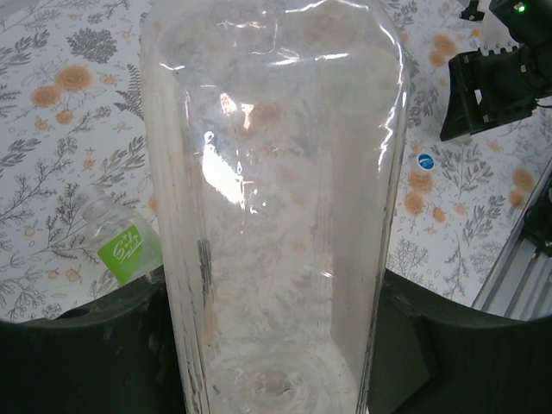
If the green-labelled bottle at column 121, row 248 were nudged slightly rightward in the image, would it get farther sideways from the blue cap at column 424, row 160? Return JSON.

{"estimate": "no"}

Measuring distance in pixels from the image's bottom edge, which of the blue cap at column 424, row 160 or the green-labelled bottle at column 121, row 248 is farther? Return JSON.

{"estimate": "the blue cap"}

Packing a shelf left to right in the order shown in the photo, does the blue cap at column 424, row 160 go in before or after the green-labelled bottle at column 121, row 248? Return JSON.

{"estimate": "after"}

